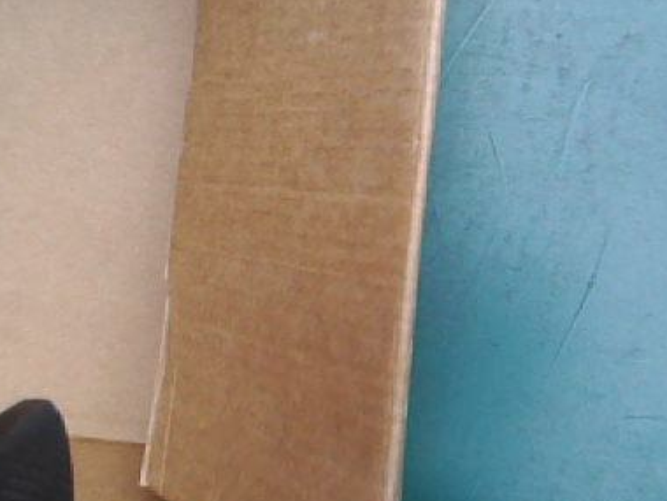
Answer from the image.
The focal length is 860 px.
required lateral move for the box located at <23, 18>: Left.
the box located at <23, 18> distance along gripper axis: 0.21 metres.
